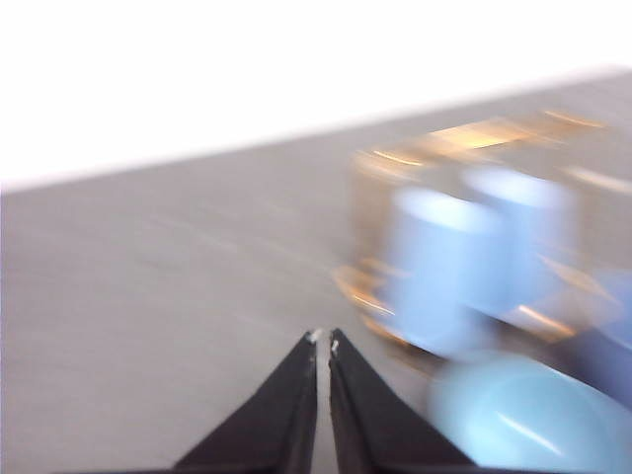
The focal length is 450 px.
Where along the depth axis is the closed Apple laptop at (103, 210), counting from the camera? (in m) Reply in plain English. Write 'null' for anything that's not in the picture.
null

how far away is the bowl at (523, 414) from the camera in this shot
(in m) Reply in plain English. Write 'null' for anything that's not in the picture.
0.349m or so.

